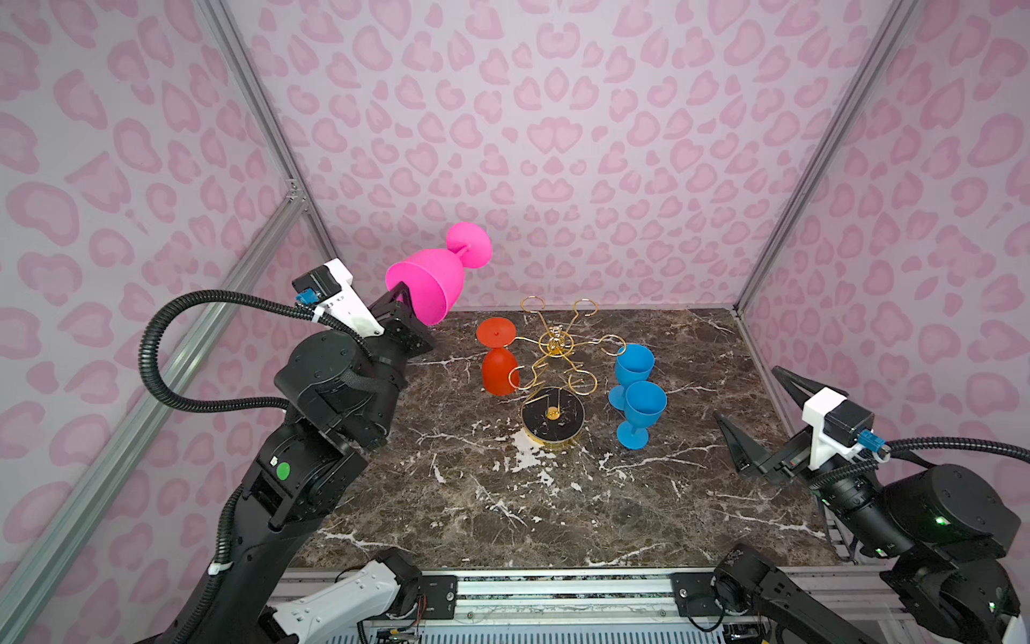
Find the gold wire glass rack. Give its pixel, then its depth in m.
(553, 408), 0.976 m
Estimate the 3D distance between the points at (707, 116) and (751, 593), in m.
0.91
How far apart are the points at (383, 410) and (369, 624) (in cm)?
56.2
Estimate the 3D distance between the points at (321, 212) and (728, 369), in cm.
113.5
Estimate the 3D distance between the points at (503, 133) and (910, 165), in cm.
77.3
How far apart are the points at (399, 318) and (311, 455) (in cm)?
15.6
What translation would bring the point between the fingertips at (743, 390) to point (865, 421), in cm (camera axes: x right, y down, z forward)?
3.4, 1.1, -14.2
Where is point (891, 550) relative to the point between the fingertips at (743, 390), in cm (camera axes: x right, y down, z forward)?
8.7, 14.4, -10.9
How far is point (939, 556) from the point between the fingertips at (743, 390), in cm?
22.0
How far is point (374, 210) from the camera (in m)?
1.02
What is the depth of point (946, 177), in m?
0.67
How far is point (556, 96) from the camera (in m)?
0.83
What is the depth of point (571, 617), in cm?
73.2
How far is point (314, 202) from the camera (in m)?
0.98
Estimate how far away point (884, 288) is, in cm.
78.2
